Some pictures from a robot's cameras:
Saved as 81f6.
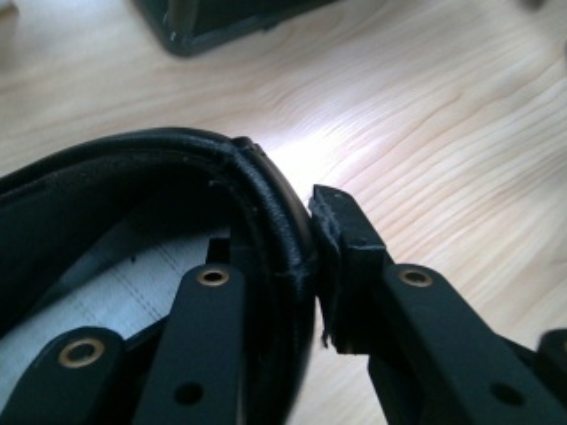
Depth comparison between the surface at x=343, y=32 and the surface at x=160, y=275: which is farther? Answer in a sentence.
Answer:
Of the surface at x=343, y=32 and the surface at x=160, y=275, the more distant from the viewpoint is the surface at x=343, y=32.
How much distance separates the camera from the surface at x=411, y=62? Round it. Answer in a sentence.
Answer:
The surface at x=411, y=62 lies at roughly 11in from the camera.
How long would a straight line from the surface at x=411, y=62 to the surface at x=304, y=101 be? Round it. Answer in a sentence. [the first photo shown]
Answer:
The 3D distance between the surface at x=411, y=62 and the surface at x=304, y=101 comes to 4in.
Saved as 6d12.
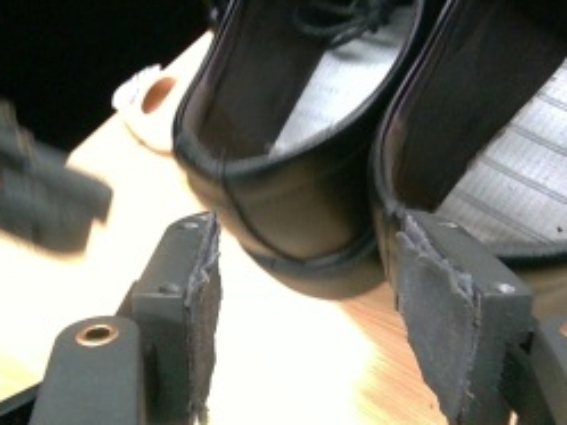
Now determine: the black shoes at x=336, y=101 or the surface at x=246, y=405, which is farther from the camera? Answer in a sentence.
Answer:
Depth comparison of the black shoes at x=336, y=101 and the surface at x=246, y=405: the farther is the surface at x=246, y=405.
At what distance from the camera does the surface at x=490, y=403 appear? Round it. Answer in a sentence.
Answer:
In this image, the depth of the surface at x=490, y=403 is roughly 3in.
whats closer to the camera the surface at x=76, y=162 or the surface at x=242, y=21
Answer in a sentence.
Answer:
Looking at the surface at x=76, y=162 and the surface at x=242, y=21, what sits nearer the lens is the surface at x=242, y=21.
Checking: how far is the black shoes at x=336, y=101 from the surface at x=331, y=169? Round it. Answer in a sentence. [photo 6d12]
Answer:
The straight-line distance between the black shoes at x=336, y=101 and the surface at x=331, y=169 is 3in.
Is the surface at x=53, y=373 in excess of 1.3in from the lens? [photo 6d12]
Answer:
Yes.
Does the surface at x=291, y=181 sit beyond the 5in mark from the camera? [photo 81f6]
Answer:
Yes.
